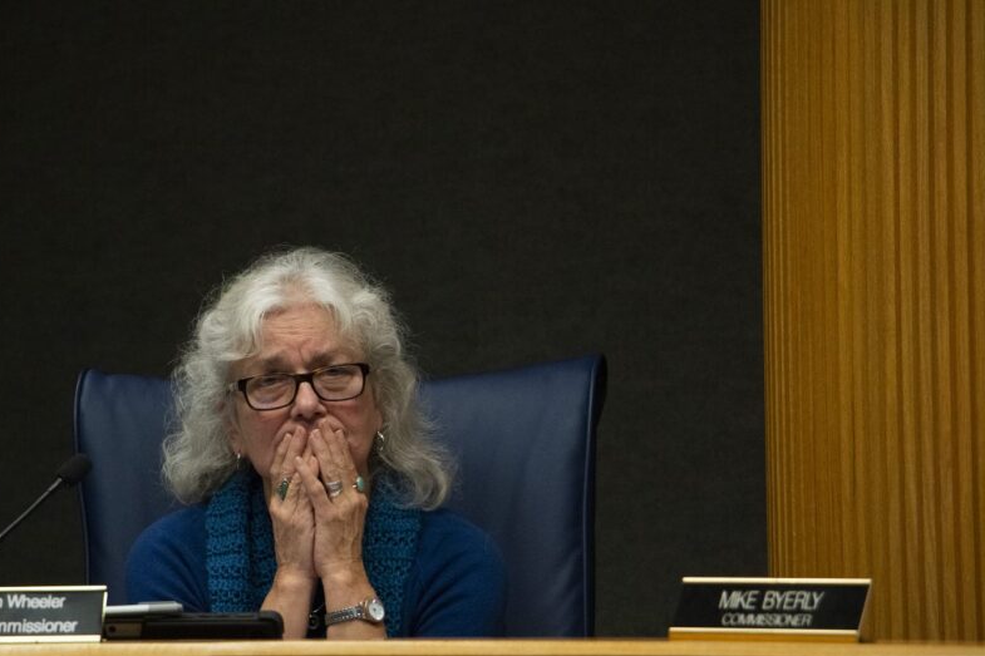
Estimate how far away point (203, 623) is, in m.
6.464
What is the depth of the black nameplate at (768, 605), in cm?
635.8
